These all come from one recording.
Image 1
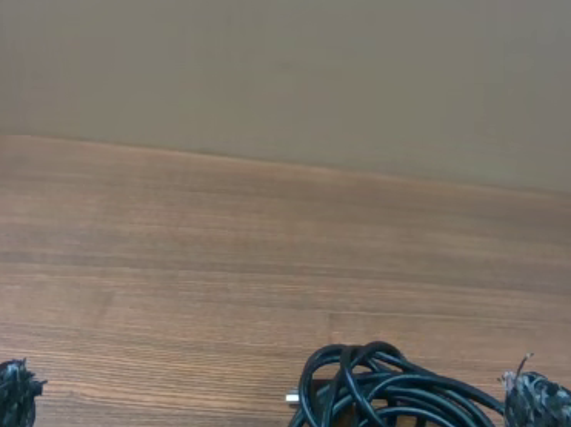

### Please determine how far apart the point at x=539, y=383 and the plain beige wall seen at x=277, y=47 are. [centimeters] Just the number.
53.0

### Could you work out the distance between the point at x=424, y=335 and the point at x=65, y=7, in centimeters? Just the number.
49.7

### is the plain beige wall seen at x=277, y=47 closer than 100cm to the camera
yes

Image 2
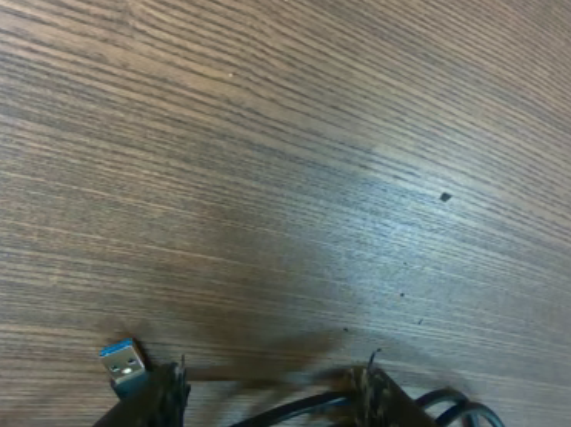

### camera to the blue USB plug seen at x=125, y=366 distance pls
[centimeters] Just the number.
18.0

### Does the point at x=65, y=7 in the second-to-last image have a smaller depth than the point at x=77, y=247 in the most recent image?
no

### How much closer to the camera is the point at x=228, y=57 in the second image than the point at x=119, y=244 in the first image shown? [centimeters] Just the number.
26.0

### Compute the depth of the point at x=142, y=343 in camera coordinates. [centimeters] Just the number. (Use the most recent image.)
18.1

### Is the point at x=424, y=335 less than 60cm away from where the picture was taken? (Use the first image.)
yes

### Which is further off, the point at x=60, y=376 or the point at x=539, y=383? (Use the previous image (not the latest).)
point at x=60, y=376

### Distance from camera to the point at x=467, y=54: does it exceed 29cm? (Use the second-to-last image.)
yes

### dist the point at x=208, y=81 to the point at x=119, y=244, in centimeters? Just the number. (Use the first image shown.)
24.5

